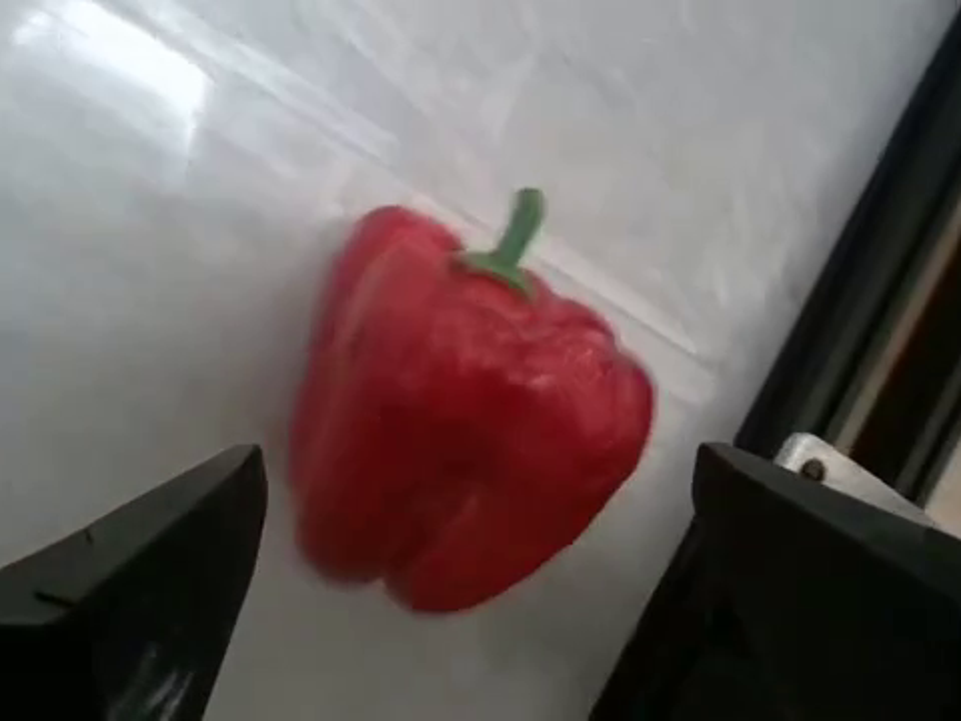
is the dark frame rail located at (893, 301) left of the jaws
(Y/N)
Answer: N.
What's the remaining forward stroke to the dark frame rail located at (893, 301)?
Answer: Approx. 0.130 m.
